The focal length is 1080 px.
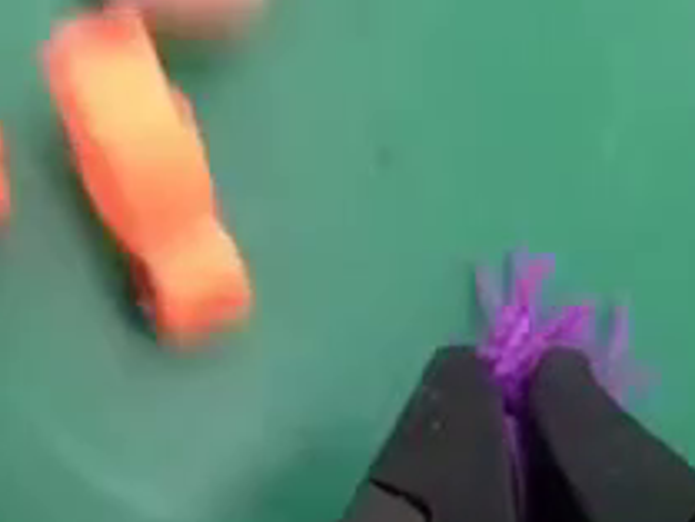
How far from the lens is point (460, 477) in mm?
77

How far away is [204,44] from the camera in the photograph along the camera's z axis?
0.150 metres

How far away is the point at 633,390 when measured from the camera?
15.1 cm

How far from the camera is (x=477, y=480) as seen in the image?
0.076 meters

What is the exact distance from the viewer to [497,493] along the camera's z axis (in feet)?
0.242
